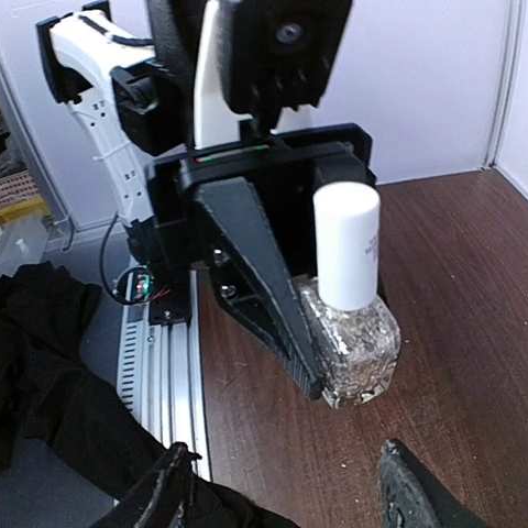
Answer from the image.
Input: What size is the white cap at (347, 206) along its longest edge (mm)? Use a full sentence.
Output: Taking its longest dimension, the white cap at (347, 206) measures about 34 mm.
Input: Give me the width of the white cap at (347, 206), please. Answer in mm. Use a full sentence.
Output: The true width of the white cap at (347, 206) is 15 mm.
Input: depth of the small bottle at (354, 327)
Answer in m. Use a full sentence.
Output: In camera coordinates, the small bottle at (354, 327) has a depth of 0.099 m.
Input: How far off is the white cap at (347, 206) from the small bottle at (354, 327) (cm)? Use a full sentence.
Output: A straight line from the small bottle at (354, 327) to the white cap at (347, 206) would be 3.5 cm long.
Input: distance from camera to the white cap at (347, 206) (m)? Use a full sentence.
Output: The white cap at (347, 206) lies at roughly 0.083 m from the camera.
